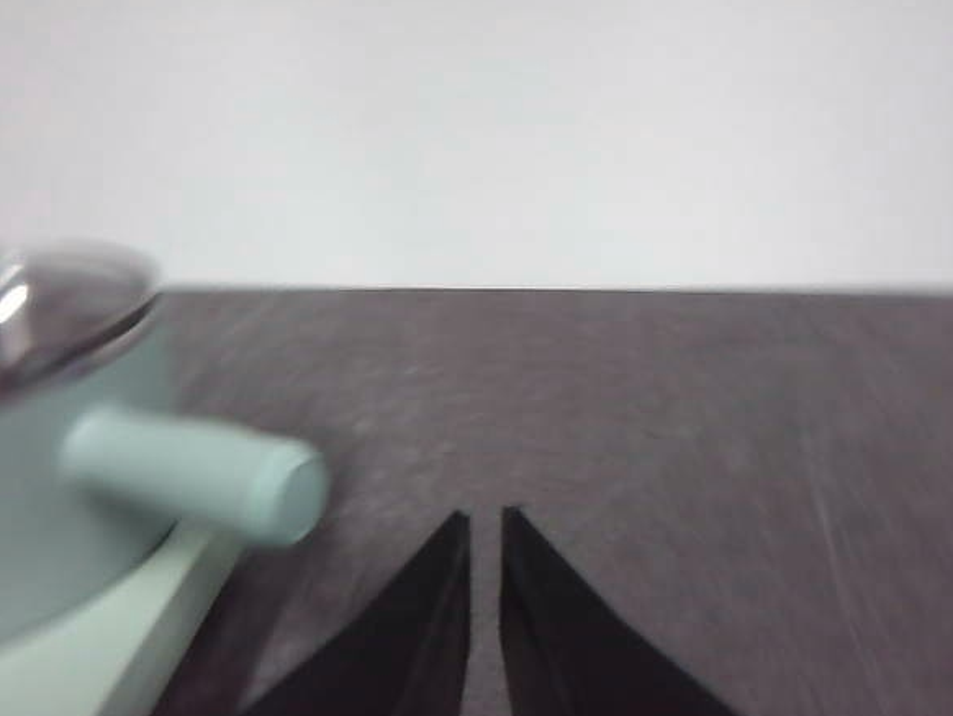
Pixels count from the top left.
How far is the pot at [18, 477] beyond where the jaws currently end, along the gripper axis? Give it in centimetres.
10.2

How far apart sideways are the gripper tips and the pot at [18, 477], and in what direction? Give it in centimetres.
left by 14.8

